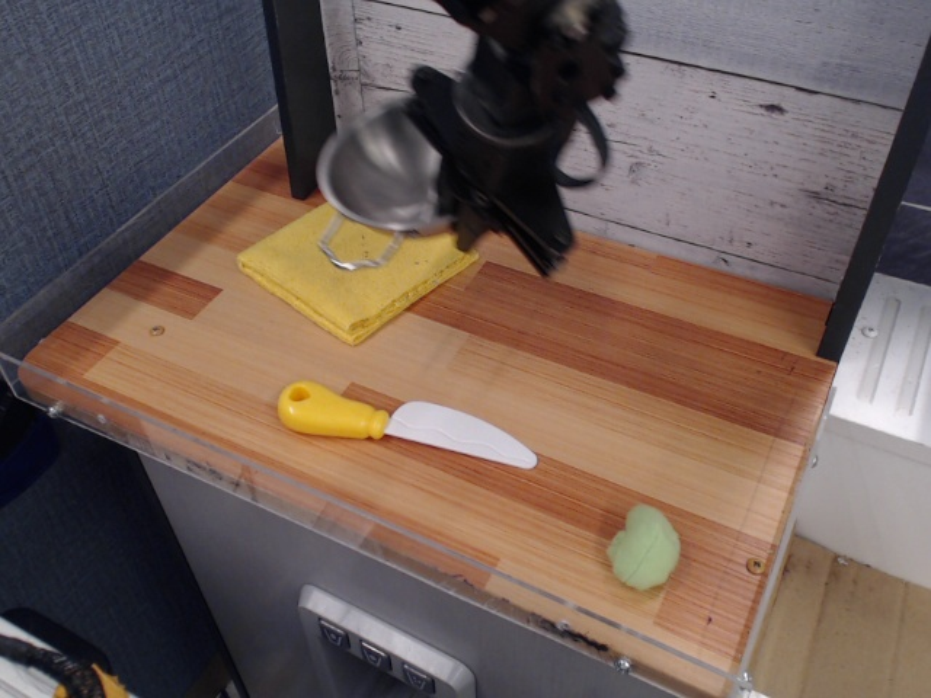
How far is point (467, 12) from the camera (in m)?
0.238
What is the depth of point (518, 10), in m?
0.246
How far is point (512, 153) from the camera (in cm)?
34.5
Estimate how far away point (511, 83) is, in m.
0.300
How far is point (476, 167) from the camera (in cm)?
36.5
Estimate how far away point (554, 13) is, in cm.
25.6
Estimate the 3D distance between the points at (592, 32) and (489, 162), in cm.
8.8
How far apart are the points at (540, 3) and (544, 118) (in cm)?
6.7
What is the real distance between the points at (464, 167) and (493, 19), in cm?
12.7
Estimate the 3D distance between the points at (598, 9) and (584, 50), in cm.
1.7
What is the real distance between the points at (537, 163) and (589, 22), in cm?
10.8
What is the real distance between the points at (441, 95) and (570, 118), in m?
0.059
